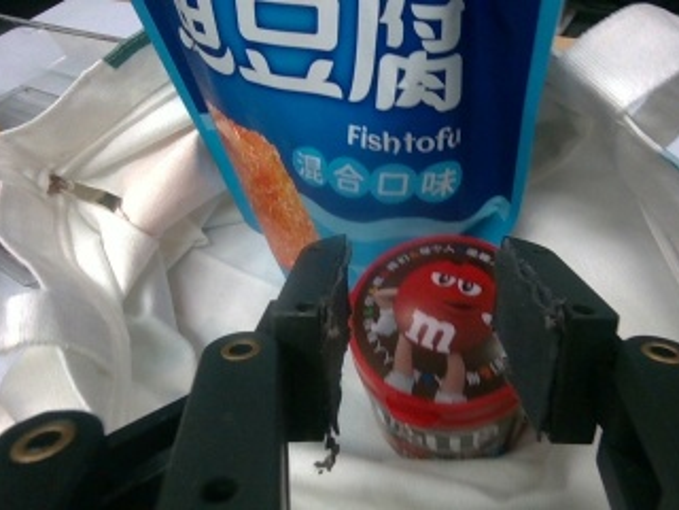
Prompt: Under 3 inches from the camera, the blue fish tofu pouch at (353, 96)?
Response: No.

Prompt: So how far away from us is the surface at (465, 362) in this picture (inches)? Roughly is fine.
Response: 5

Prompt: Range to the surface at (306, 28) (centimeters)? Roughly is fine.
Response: 13

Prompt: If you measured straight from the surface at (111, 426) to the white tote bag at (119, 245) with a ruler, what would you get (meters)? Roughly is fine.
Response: 0.09

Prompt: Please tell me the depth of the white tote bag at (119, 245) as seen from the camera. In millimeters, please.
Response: 229

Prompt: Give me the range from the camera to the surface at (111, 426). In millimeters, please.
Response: 166

